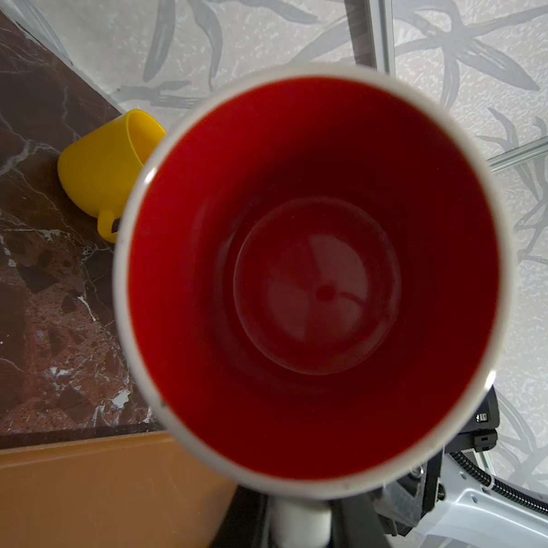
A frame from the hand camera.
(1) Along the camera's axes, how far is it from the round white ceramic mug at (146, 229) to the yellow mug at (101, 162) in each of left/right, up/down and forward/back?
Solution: Left: 6.2 inches, then up: 3.6 inches, then forward: 8.9 inches.
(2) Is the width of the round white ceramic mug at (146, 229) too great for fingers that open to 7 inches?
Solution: No.
